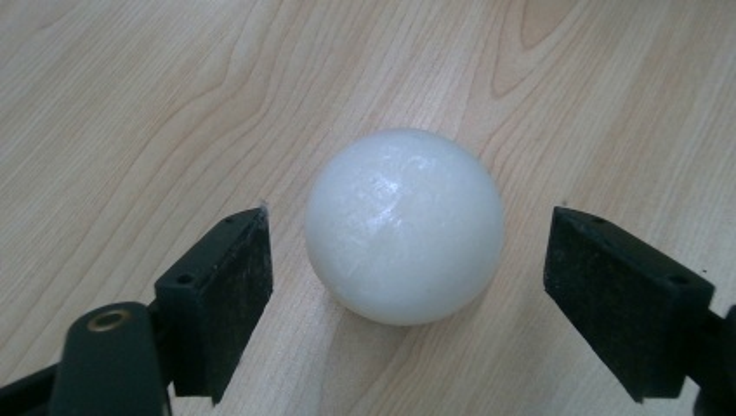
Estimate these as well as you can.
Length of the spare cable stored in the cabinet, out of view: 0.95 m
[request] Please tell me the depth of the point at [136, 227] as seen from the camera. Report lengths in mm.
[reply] 164 mm
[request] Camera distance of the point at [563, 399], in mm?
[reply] 130 mm
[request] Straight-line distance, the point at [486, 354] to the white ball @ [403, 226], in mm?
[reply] 62 mm
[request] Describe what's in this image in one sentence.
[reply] A shiny, whitish round object sits on a wood-grain surface between two black gripper fingers.
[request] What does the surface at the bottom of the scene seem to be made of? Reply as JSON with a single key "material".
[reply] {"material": "wood or wood-look laminate"}
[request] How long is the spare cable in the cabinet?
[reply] The spare cable is 0.95 m long.
